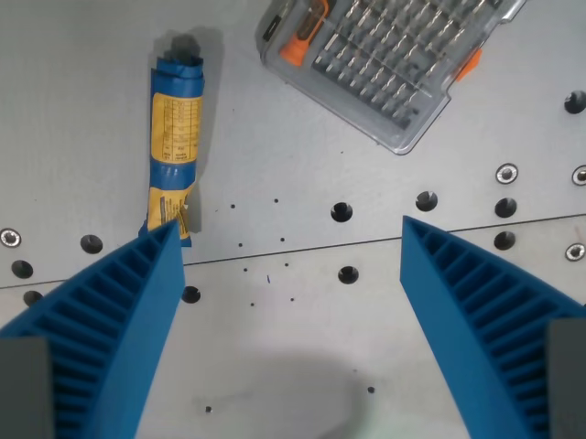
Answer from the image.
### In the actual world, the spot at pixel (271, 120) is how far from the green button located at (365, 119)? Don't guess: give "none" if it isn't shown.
none

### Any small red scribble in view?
No.

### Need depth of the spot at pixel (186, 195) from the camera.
Close to 42.3 centimeters.

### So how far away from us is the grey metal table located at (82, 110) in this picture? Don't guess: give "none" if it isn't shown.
I'd say 41.8 centimeters.

